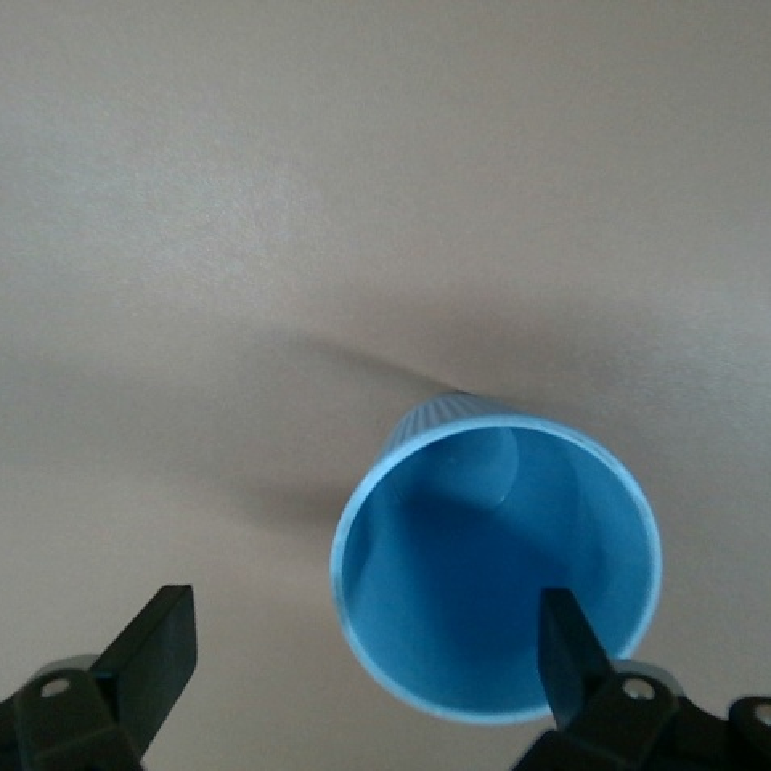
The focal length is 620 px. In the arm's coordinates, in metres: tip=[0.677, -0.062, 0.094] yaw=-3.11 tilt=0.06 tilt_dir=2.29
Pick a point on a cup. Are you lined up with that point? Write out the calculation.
Cup: pixel (498, 562)
Where the gripper would land: (365, 627)
Error right in the image ≈ 0.048 m
Error up in the image ≈ -0.012 m, ignoring height (the point only appears above the landing spot because of the viewpoint)
Image right, in the arm's axes = (cos(yaw), sin(yaw)) = (cos(-3.11), sin(-3.11)) = (-1.000, -0.032)
Image up, in the arm's axes = (-sin(yaw), cos(yaw)) = (0.032, -1.000)
Move = error right * image right + error up * image up = 0.048 * (-1.000, -0.032) + (-0.012) * (0.032, -1.000) = (-0.048, 0.010) m
New position = tip + move = (0.677, -0.062) + (-0.048, 0.010) = (0.629, -0.052) m
Length of the move = sqrt((-0.048)^2 + 0.010^2) = 0.049 m
Lined up (within 0.02 m)? 0.049 >= 0.02, so no
